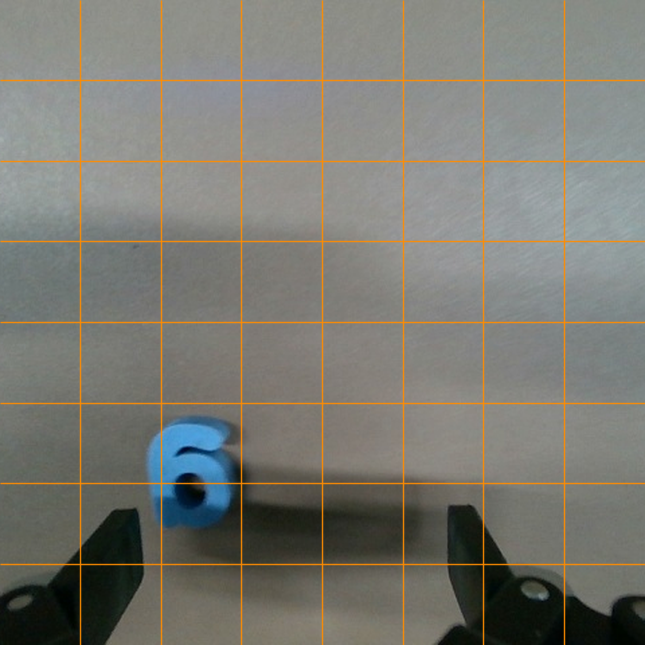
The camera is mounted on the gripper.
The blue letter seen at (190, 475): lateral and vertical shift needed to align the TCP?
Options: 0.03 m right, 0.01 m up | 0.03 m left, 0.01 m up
0.03 m left, 0.01 m up
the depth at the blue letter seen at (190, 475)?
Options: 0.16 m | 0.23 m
0.16 m
